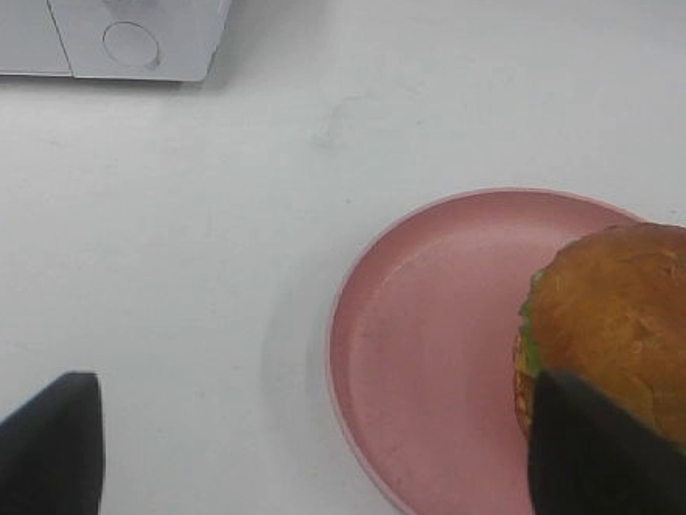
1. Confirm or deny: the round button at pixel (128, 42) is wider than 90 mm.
Nope.
